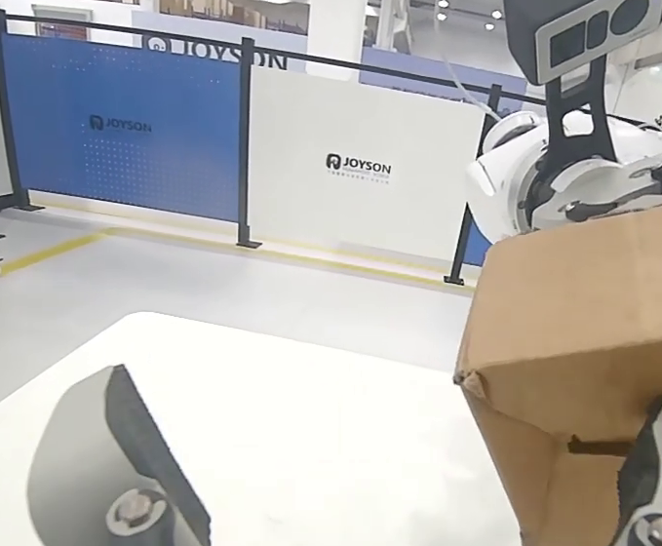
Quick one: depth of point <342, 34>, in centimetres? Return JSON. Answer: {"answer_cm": 425}
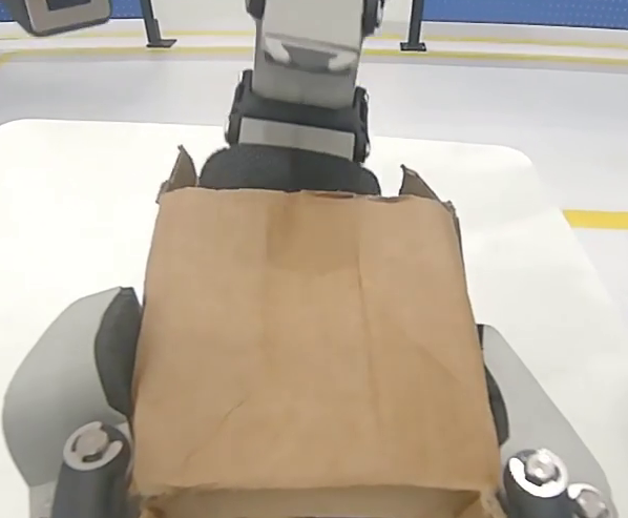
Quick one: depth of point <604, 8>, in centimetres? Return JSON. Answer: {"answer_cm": 281}
